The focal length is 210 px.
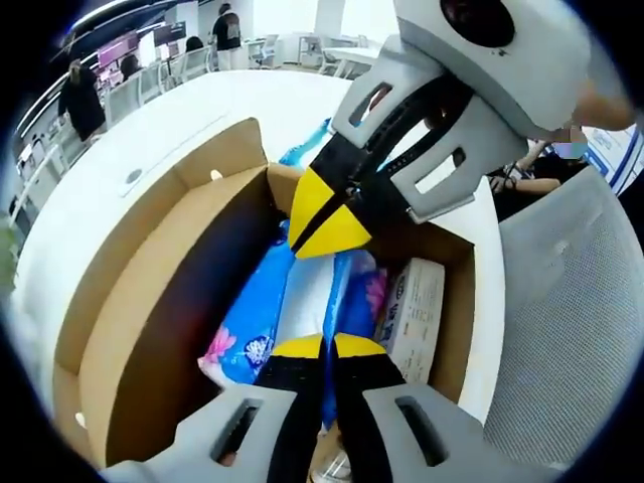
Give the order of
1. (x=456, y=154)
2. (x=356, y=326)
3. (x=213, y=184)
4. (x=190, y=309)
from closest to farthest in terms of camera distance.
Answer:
1. (x=456, y=154)
2. (x=190, y=309)
3. (x=356, y=326)
4. (x=213, y=184)

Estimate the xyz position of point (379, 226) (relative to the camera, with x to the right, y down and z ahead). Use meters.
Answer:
(0.022, -0.005, 0.091)

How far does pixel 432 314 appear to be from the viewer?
114 millimetres

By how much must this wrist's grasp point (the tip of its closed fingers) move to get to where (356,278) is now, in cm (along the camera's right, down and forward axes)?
(2.0, -2.6, 0.7)

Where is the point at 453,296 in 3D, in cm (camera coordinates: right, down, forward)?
(8.0, 3.7, 11.7)

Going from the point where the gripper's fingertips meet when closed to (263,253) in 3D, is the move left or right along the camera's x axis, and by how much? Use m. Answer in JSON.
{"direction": "left", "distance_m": 0.046}

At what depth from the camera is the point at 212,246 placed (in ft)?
0.358

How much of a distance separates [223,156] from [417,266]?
0.172 meters

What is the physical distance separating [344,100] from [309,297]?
107 mm

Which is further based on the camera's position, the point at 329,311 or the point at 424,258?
the point at 424,258

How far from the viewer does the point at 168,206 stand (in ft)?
0.633

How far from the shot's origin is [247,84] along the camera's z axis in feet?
1.659

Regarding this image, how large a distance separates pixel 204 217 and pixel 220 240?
1.8 centimetres

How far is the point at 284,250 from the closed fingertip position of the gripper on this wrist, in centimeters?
5.2

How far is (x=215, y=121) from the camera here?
1.133ft

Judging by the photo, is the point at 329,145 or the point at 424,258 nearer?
the point at 329,145

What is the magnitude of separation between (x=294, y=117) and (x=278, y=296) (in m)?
0.366

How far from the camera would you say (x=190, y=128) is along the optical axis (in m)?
0.328

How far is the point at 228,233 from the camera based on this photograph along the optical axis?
4.72 inches

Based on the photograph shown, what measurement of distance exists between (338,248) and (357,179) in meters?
0.033

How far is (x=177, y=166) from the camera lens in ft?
0.618

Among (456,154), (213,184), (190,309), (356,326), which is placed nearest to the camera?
(456,154)

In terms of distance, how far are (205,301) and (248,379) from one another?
0.178ft

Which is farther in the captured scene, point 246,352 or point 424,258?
point 424,258

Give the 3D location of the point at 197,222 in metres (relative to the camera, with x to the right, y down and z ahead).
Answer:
(-0.081, -0.010, 0.112)

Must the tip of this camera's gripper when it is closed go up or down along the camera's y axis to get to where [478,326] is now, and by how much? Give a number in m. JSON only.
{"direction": "down", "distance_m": 0.044}

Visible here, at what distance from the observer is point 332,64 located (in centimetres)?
166.3
